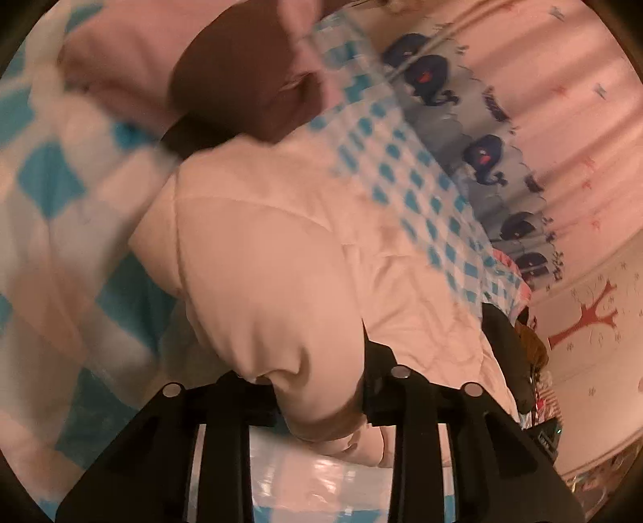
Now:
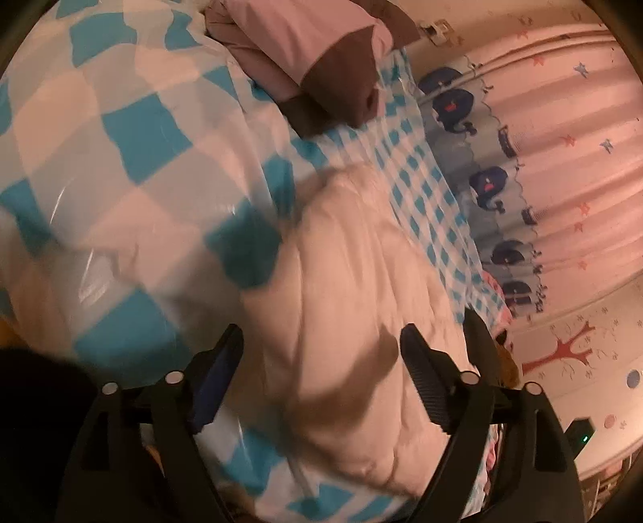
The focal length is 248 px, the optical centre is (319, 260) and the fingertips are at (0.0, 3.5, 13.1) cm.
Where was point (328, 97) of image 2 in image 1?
[211, 108]
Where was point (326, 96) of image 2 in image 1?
[208, 108]
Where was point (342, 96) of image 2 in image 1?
[227, 101]
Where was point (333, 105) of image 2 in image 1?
[223, 117]
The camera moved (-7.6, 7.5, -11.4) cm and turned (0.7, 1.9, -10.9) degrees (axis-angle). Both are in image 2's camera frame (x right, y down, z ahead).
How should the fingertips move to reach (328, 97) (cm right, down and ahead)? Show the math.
Same point in image 1: (211, 108)
Lens distortion: too large to triangulate
Depth: about 25.3 cm
Right of the camera: about 1.1 cm
Down from the camera: about -19.8 cm
From the fingertips = (right, down, depth) - fingertips = (1.1, -19.8, 25.3) - (0.0, 3.5, 13.1) = (1.1, -23.3, 12.2) cm
Between the fingers? no
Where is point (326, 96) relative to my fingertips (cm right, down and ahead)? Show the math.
Same point in image 1: (208, 108)
Lens distortion: too large to triangulate
Depth: about 25.2 cm
Right of the camera: about 0.8 cm
Down from the camera: about -19.9 cm
From the fingertips = (right, down, depth) - fingertips = (0.8, -19.9, 25.2) - (0.0, 3.5, 13.1) = (0.8, -23.4, 12.1) cm
Between the fingers? no
